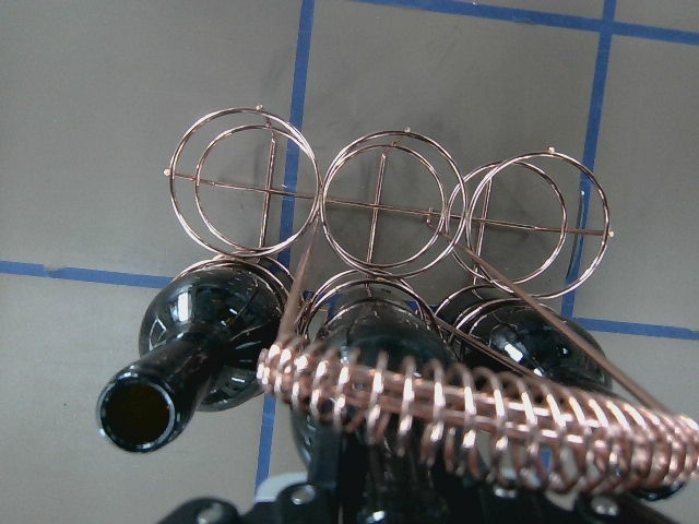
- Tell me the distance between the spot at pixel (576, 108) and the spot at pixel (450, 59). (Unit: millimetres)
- ~109 mm
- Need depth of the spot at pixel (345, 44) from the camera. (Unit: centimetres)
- ~39.4 cm
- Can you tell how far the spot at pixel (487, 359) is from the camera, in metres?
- ~0.267 m
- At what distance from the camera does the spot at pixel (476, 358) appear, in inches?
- ~10.9 in
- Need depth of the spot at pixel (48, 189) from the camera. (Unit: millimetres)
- ~399 mm
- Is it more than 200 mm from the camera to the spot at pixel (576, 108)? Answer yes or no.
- Yes
